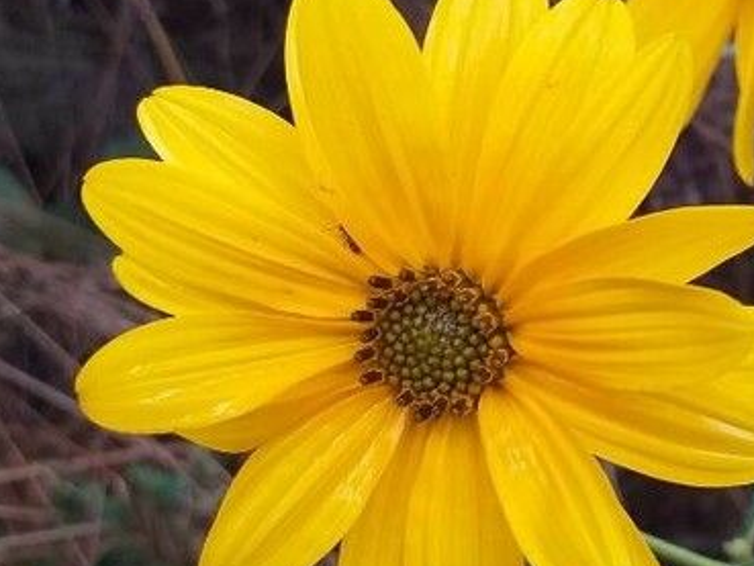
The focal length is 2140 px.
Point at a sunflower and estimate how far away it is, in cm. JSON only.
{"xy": [450, 317], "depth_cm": 20.8}
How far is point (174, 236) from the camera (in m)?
0.199
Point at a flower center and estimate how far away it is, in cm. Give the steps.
Pixel: (432, 340)
Endpoints: (368, 278), (483, 389)
Apparent size = √((483 - 368)² + (389 - 278)²) = 160 px
True size ≈ 1.5 cm
Depth = focal length × true size / apparent size = 2140 × 1.5 / 160 = 20.1 cm
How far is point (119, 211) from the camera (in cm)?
19.8
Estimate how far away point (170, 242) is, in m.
0.199
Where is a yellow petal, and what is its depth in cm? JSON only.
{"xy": [479, 43], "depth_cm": 20.2}
